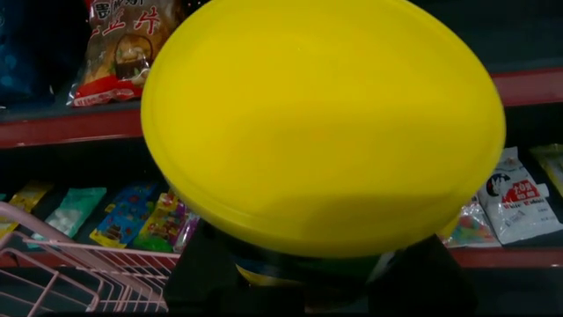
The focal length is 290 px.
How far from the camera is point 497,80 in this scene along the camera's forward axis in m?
0.33

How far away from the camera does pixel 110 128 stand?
0.44 m

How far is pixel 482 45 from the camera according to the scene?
416mm

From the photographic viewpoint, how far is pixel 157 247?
724 millimetres

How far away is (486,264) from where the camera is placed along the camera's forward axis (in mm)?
617

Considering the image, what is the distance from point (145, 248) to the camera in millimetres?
729

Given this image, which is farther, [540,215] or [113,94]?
[540,215]

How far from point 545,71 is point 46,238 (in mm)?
763

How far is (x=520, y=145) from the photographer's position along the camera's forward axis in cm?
78.5

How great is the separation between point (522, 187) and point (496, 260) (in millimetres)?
181

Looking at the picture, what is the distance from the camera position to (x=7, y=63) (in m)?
0.48

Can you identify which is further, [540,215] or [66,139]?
[540,215]

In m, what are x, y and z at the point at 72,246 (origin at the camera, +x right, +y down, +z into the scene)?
(-0.355, 0.139, 0.477)

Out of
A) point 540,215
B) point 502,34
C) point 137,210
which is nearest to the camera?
point 502,34

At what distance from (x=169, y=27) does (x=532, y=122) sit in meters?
0.89

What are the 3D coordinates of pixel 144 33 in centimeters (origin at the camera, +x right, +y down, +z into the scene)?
(-21.7, -20.4, 44.5)

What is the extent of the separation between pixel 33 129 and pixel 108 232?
1.385ft

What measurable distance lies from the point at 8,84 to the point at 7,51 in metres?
0.06

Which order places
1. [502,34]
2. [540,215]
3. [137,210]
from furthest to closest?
1. [137,210]
2. [540,215]
3. [502,34]

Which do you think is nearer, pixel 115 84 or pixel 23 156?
pixel 115 84

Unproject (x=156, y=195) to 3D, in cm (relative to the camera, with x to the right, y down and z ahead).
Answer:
(-38.0, 9.8, 85.2)

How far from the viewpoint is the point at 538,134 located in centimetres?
76.6

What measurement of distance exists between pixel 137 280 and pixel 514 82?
0.71 m
